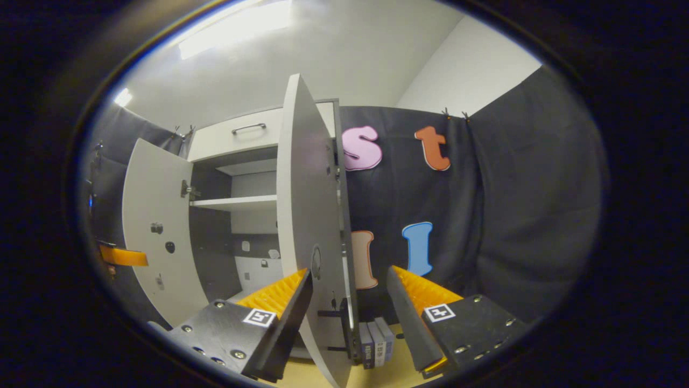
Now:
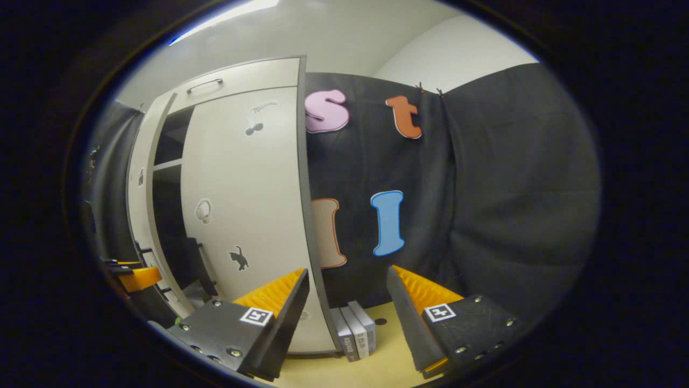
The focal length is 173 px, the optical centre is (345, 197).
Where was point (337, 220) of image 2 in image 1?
[371, 249]
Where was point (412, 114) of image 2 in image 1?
[440, 145]
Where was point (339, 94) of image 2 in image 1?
[371, 130]
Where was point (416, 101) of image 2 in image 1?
[444, 129]
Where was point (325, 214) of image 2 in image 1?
[361, 244]
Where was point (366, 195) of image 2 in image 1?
[399, 228]
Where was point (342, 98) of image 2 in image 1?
[374, 135]
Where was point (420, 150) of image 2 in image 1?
[449, 181]
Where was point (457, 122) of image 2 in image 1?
[482, 147]
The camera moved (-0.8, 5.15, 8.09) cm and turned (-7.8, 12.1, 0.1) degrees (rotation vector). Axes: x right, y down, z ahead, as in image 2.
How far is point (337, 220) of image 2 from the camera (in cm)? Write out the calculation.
Same point in image 1: (371, 249)
Lens distortion: too large to triangulate
Depth ~ 63.6 cm
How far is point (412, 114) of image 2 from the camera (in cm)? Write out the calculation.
Same point in image 1: (440, 145)
Lens distortion: too large to triangulate
Depth ~ 72.9 cm
